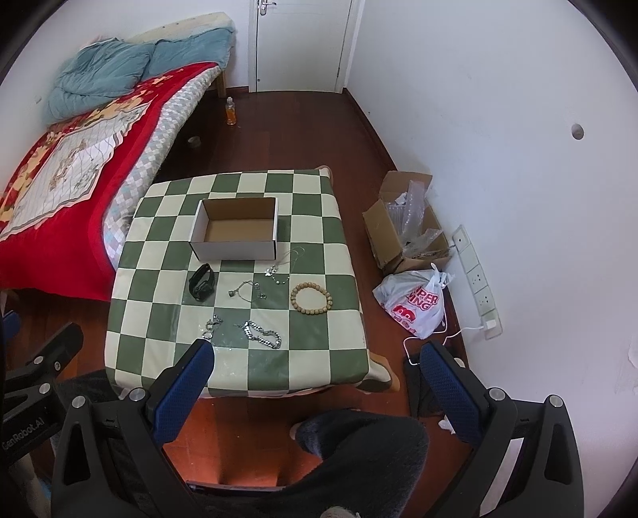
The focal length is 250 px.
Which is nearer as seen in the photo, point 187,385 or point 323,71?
point 187,385

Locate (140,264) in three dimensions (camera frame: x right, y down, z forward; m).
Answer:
(-0.417, -0.015, 0.474)

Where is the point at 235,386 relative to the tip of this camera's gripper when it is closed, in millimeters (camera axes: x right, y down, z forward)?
(-146, 170, 260)

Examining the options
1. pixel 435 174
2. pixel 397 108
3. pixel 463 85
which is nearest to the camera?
pixel 463 85

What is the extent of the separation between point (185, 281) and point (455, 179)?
3.252 ft

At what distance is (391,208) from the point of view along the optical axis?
1061 millimetres

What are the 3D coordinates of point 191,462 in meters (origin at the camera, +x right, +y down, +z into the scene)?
(-0.448, 0.688, 0.592)

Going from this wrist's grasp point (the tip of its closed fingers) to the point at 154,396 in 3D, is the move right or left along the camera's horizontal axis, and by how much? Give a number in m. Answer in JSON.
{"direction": "left", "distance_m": 0.055}

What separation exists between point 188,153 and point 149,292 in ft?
4.287

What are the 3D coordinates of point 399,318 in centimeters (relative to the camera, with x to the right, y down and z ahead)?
(31.7, 18.5, 90.0)

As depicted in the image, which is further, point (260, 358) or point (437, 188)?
point (437, 188)

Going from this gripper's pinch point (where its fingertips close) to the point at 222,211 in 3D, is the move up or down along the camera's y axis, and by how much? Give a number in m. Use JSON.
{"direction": "up", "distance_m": 0.175}

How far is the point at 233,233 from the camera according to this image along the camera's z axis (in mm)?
541

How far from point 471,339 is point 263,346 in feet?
2.621

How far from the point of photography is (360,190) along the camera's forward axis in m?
1.303

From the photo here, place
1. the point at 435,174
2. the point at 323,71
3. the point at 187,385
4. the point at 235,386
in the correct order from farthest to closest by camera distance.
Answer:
the point at 323,71 > the point at 435,174 > the point at 235,386 > the point at 187,385

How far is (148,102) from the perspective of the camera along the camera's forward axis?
2.648ft

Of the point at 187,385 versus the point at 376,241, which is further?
the point at 376,241

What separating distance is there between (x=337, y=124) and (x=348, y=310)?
1688mm

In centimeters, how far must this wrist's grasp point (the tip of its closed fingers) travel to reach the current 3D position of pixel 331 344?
33.7

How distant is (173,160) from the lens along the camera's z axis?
1290 mm

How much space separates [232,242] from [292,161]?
1.088 m

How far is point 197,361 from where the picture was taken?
8.6cm

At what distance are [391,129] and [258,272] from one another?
1312 mm

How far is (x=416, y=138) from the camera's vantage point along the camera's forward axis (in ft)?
3.446

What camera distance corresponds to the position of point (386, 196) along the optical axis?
1037 millimetres

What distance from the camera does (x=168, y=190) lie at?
1.938 feet
